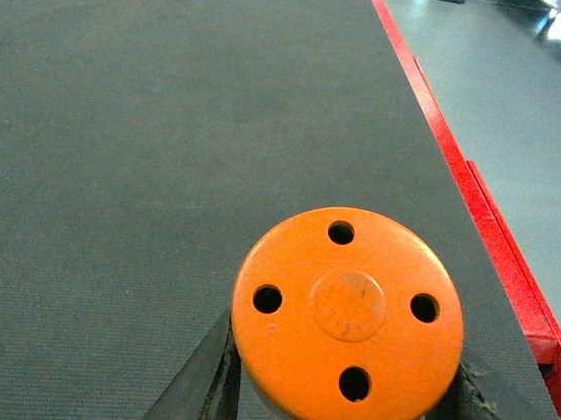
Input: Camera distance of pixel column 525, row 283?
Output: I'd say 14.0 inches.
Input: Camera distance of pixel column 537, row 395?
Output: I'd say 11.1 inches.
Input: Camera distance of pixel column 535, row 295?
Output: I'd say 13.6 inches.
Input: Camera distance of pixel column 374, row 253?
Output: I'd say 3.0 inches.
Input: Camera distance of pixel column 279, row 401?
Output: I'd say 2.7 inches.
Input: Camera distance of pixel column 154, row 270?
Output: I'd say 11.9 inches.
